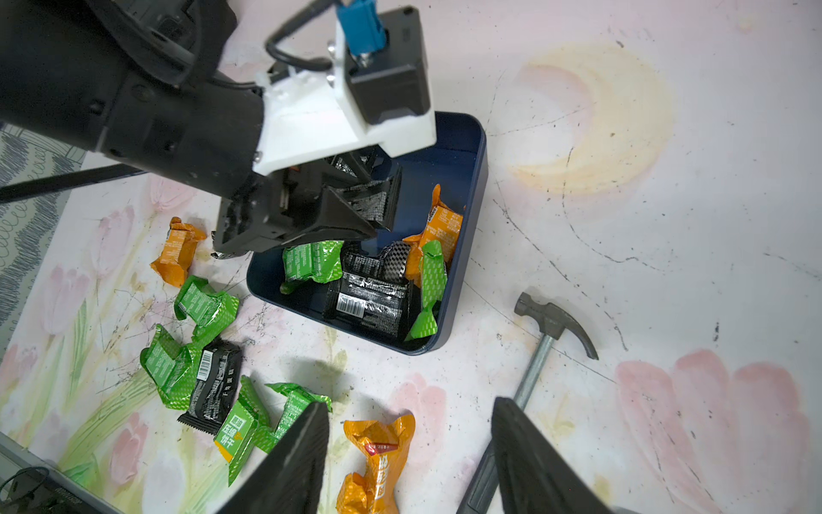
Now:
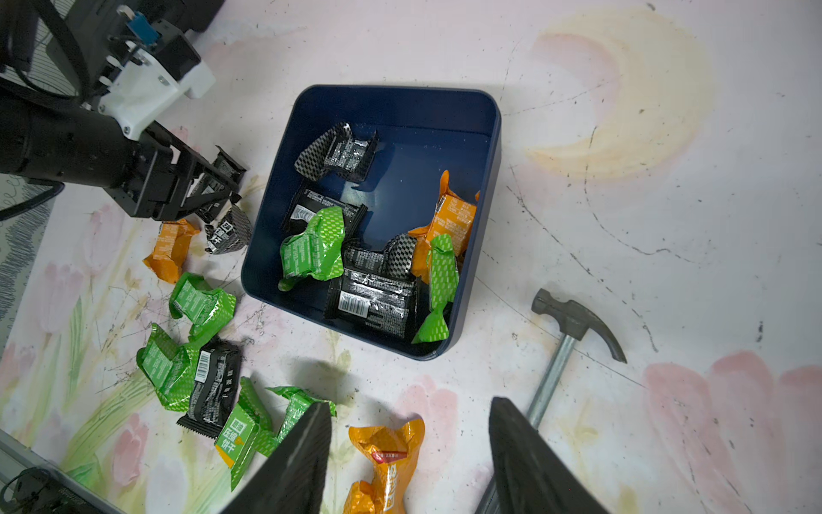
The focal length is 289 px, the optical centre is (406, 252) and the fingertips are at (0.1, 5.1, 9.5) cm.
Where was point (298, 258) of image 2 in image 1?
[299, 262]
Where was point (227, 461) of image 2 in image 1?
[225, 456]
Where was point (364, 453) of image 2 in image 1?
[357, 445]
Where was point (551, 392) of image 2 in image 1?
[531, 387]
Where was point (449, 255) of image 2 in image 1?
[438, 259]
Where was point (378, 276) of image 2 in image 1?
[374, 279]
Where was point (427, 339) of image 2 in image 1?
[418, 335]
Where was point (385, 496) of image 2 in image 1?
[376, 486]
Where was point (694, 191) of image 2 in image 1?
[658, 206]
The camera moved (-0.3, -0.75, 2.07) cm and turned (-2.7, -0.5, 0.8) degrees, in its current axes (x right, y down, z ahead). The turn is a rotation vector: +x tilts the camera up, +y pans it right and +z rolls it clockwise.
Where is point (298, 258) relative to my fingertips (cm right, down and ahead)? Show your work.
In image 1: (299, 262)
Lens distortion: small
Without the rotation = (299, 262) rotated by (2.7, 0.5, -0.8) degrees = (302, 250)
Disparity in y = 250 - 258 = -8 px, too small to triangulate
Estimated depth: about 26.7 cm
Right of the camera = (x - centre x) * depth / focal length = (298 - 406) * 26.7 / 289 = -10.0 cm
Down from the camera = (y - centre y) * depth / focal length = (258 - 252) * 26.7 / 289 = 0.6 cm
Offset = (right, down, depth) - fingertips = (-10.0, 0.6, 26.7) - (0.1, 5.1, 9.5) = (-10.1, -4.5, 17.2) cm
Between the fingers? no
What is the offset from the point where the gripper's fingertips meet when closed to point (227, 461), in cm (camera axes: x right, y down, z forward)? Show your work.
In image 1: (225, 456)
Lens distortion: small
Without the rotation = (225, 456) rotated by (2.7, 0.5, -0.8) degrees = (237, 438)
Disparity in y = 438 - 461 = -23 px
Pixels from centre = 438 - 252 = 186 px
Depth = (focal length * move down - pixels from centre * move ahead) / disparity = (289 * (-0.75) - 186 * 2.07) / (-23) = (-216.75 - 385.02) / (-23) = -601.77 / (-23) = 26.2 cm
Right of the camera: about -16.4 cm
Down from the camera: about 17.8 cm
Offset = (right, down, depth) - fingertips = (-16.4, 17.8, 26.2) - (0.1, 5.1, 9.5) = (-16.5, 12.7, 16.7) cm
Between the fingers? no
